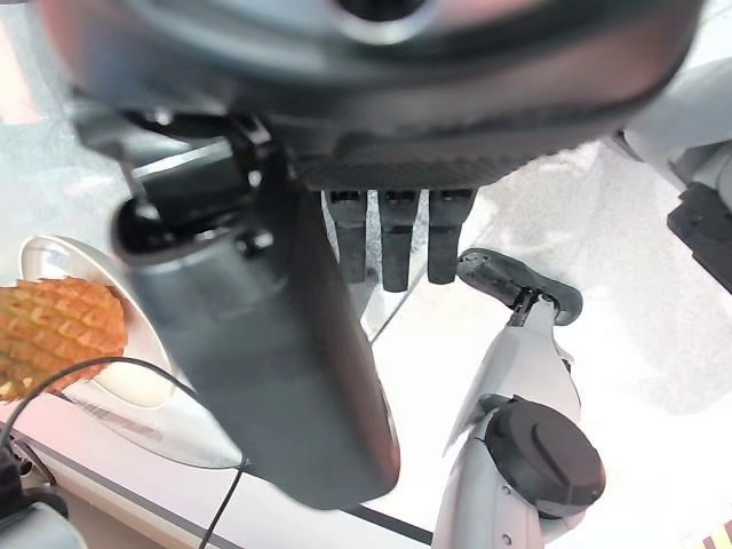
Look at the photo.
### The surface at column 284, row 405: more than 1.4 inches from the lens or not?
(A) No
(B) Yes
(B)

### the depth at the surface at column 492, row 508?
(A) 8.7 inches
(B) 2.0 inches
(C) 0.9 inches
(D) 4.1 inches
(A)

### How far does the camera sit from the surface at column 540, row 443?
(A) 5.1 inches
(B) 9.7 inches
(B)

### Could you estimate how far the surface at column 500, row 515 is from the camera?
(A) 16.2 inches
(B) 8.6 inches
(B)

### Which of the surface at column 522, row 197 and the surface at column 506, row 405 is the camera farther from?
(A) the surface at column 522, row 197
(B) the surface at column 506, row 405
(A)

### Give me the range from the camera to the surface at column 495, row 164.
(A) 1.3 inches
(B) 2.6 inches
(B)

